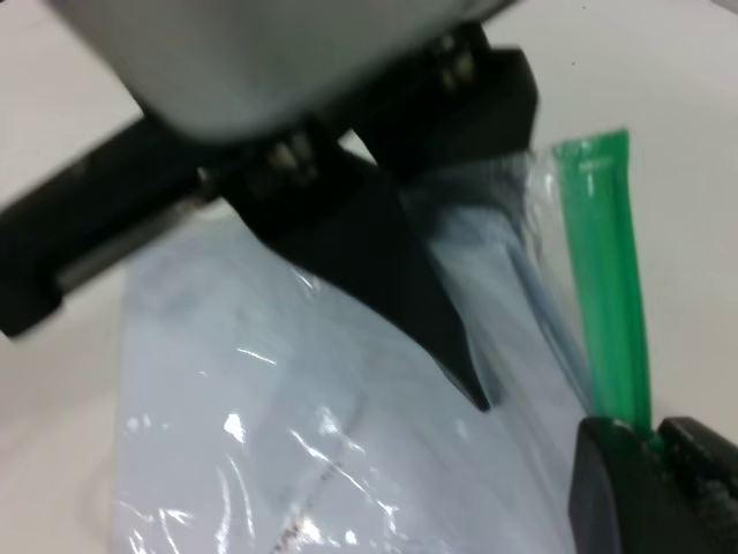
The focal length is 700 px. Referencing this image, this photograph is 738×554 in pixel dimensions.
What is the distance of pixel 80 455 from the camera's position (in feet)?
0.959

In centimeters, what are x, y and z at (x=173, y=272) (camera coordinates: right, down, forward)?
(-8.7, -0.5, 32.3)

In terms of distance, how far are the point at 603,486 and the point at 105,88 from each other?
391mm

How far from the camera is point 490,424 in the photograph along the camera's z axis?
25.2 cm

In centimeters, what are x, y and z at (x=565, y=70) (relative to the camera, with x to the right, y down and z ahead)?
(9.9, -10.3, 34.4)

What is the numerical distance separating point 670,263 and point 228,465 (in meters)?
0.188

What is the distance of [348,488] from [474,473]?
45 millimetres

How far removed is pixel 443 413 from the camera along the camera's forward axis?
25.9 centimetres

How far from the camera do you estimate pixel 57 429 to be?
302 mm

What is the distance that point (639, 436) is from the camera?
0.120 meters

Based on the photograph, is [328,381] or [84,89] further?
[84,89]

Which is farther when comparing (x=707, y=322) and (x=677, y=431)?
(x=707, y=322)

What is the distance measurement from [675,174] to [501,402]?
0.421ft

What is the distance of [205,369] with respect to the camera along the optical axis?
29.4cm

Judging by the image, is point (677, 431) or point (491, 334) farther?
point (491, 334)

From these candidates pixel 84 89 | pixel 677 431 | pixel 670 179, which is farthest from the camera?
pixel 84 89

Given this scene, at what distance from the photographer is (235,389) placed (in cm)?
28.5

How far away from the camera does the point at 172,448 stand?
0.278m

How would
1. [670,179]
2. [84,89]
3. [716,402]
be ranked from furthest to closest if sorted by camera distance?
1. [84,89]
2. [670,179]
3. [716,402]

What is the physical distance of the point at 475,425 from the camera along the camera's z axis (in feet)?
0.831

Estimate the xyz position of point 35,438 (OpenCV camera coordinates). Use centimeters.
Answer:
(-14.0, 6.6, 30.3)

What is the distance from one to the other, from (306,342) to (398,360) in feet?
0.133
